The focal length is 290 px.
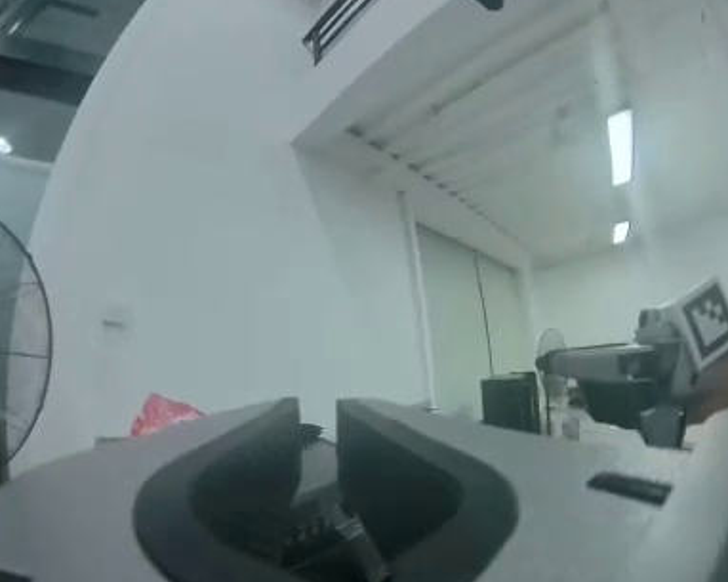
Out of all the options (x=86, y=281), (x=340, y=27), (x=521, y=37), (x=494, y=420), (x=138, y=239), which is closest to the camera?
(x=86, y=281)

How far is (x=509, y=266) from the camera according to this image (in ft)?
17.702

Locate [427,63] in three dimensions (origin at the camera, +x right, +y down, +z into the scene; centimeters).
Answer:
(36.6, -114.8, 122.2)

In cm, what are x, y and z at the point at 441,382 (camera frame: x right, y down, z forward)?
(74.9, 88.0, 273.5)

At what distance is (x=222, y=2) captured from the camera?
4.559ft

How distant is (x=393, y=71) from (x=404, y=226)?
1.354 m

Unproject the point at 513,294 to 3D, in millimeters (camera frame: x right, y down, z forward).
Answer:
(2846, 104, 5293)

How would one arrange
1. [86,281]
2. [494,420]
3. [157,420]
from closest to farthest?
[157,420]
[86,281]
[494,420]

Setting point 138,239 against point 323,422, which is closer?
point 138,239

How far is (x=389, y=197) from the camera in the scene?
238.5 centimetres

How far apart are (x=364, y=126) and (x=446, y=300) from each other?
197.2cm

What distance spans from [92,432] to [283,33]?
116.80 inches

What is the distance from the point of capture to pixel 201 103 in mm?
1212

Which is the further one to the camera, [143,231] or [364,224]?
[364,224]

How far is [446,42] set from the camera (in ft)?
3.622

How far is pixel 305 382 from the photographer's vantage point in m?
1.440

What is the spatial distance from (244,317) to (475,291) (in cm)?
330.8

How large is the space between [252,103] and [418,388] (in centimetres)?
230.0

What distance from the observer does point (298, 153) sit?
169.1 centimetres

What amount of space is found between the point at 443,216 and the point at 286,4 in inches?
108.61

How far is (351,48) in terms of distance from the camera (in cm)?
129.7

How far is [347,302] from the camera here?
1.769 m
